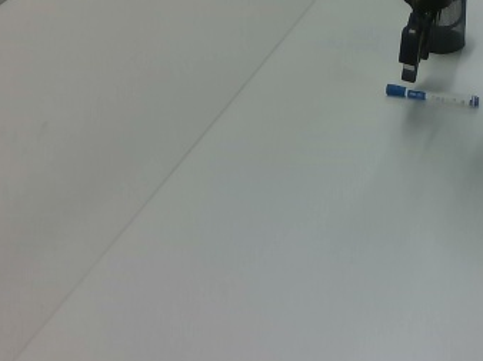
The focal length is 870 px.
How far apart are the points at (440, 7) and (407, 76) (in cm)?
11.8
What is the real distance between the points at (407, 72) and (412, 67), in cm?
1.1
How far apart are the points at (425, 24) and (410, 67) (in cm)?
7.1
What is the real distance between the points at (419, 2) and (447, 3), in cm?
4.2
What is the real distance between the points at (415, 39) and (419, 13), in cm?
3.9
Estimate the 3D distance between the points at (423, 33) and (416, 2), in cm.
5.5
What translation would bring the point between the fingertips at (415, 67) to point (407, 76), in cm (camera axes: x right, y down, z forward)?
-1.4, 1.7, -4.0
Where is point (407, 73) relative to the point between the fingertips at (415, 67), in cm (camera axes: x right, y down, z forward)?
-1.5, 1.3, -4.6
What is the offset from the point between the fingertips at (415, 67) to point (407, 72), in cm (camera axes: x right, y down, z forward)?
-1.5, 1.1, -4.7
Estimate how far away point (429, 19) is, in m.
1.242
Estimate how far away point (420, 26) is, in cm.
122.5
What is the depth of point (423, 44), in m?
1.249
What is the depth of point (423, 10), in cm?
121.5
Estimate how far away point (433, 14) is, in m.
1.264
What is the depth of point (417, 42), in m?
1.212
